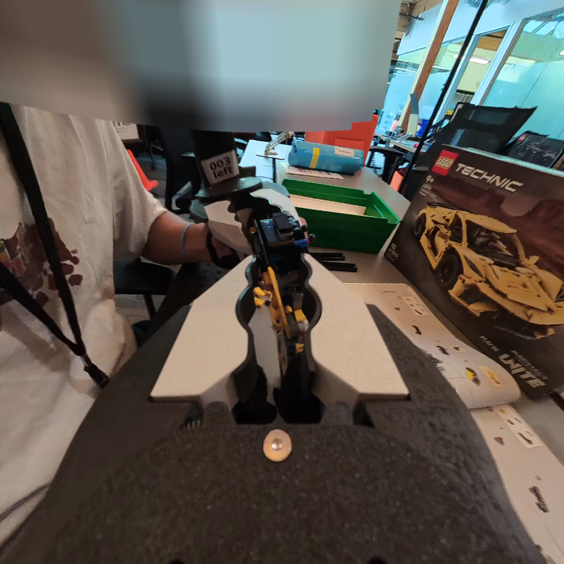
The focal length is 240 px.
From where the picture was taken, pixel (494, 288) is about 39cm away.
The depth offset of pixel (483, 368) relative to pixel (374, 364) is 26cm.
The distance of pixel (494, 288) from pixel (483, 368) is about 14cm.
The additional distance from the camera to pixel (103, 148), beyond pixel (40, 160), is 7cm.
The distance from the camera to pixel (476, 97) comes out to 462cm.
